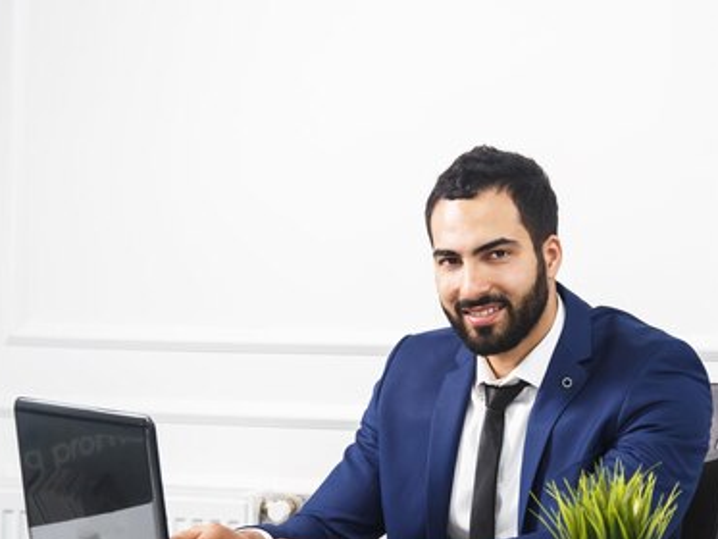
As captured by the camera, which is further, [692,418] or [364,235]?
[364,235]

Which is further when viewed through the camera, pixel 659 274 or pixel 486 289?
pixel 659 274

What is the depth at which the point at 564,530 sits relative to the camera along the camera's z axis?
176 cm

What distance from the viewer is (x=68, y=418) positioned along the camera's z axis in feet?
6.36

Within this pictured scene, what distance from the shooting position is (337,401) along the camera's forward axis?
12.2ft

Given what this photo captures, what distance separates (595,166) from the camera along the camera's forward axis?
11.6ft

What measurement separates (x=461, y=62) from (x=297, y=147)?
47 cm

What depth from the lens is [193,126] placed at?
3859mm

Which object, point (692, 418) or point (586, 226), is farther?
point (586, 226)

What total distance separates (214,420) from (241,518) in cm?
32

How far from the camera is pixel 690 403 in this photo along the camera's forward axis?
2.34 metres

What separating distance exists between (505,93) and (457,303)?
4.09ft

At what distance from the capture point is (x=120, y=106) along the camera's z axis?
3.93 m

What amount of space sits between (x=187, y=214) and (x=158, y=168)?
147 millimetres

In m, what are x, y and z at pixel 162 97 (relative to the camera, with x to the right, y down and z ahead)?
(-0.51, -0.45, 3.89)

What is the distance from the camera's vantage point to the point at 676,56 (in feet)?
11.4

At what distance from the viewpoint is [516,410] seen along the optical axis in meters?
2.47

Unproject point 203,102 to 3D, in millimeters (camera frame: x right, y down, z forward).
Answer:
(-400, -428, 3855)

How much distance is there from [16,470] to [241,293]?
766 mm

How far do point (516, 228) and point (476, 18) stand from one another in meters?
1.27

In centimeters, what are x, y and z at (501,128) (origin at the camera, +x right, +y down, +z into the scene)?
(35, -35, 361)
